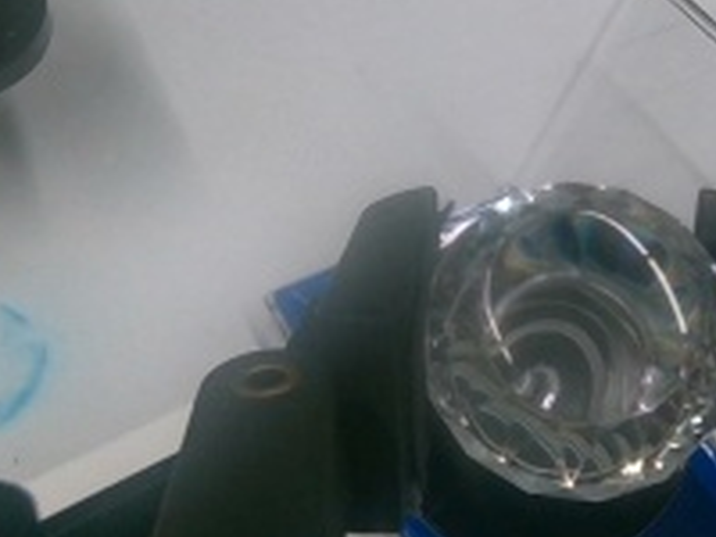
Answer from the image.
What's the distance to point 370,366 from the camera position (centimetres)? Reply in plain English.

Point 370,366 sits 7.7 cm from the camera.

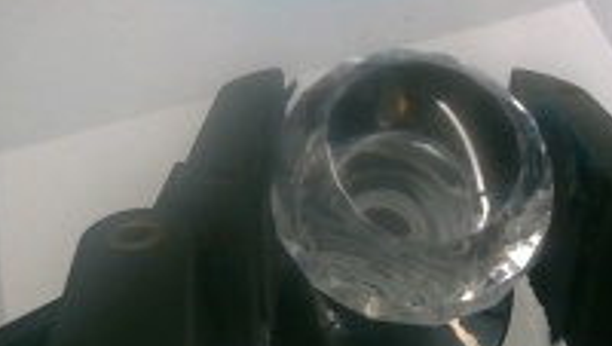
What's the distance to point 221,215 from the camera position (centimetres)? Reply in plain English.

Point 221,215 sits 7.8 cm from the camera.

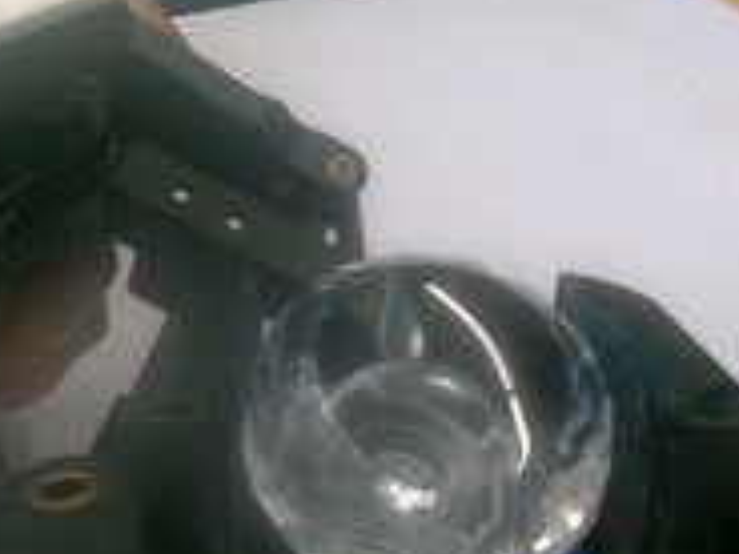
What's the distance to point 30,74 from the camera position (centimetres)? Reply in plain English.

Point 30,74 sits 12.9 cm from the camera.

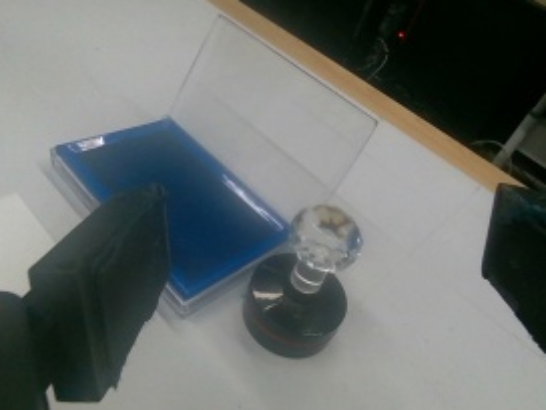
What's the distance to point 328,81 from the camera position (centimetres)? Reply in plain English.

Point 328,81 sits 52.8 cm from the camera.

